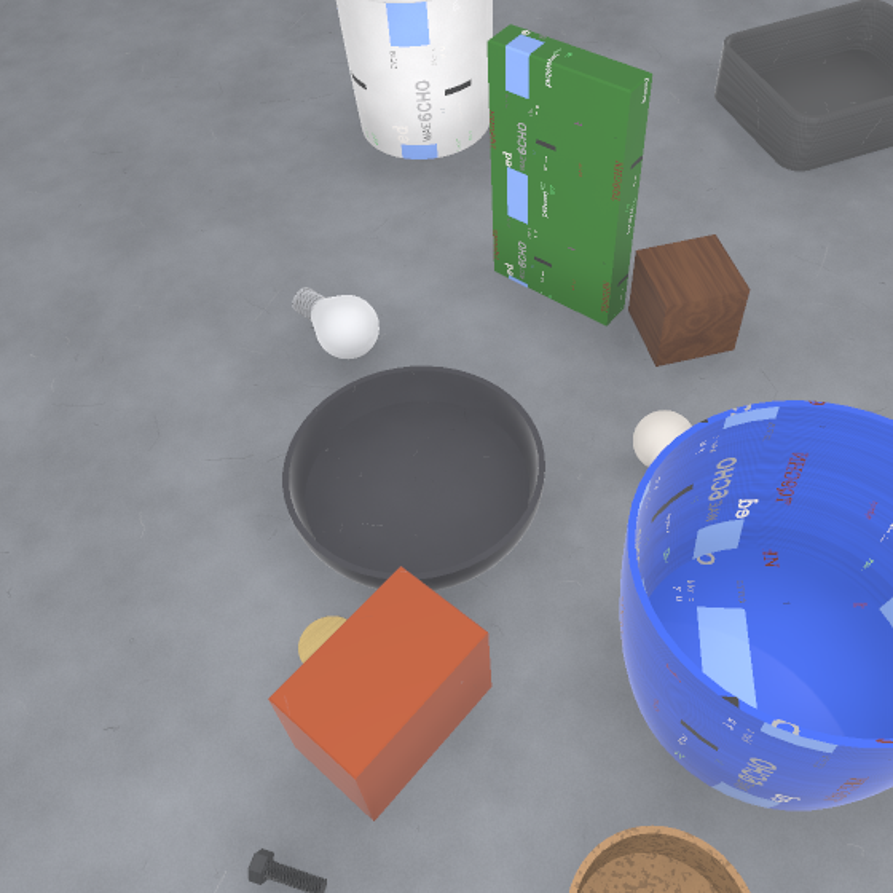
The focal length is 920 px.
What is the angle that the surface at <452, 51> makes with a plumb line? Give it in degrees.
Roughly 2°.
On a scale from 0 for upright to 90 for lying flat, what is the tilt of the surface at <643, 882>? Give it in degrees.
Roughly 90°.
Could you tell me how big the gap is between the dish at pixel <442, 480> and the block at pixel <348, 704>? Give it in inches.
Roughly 0.3 in.
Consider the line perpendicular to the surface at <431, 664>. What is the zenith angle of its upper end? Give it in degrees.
Roughly 0°.
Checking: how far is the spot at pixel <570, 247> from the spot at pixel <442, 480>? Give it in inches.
Roughly 5.1 in.
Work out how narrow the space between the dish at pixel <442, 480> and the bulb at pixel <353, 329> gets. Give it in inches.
Roughly 1.0 in.
